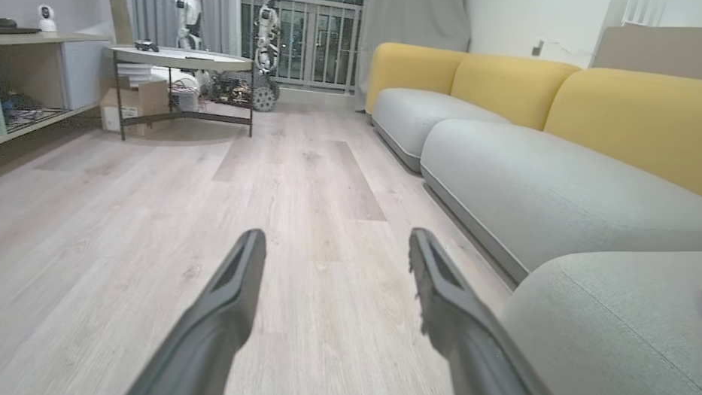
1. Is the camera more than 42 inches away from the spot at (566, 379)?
No.
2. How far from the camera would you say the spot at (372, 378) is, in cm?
I'd say 76.1 centimeters.
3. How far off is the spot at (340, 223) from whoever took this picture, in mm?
Approximately 1402 millimeters.
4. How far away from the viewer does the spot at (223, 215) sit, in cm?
It's 133.3 centimeters away.
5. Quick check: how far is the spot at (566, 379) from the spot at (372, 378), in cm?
roughly 37.3 centimeters
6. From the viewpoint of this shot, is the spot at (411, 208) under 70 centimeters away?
No.
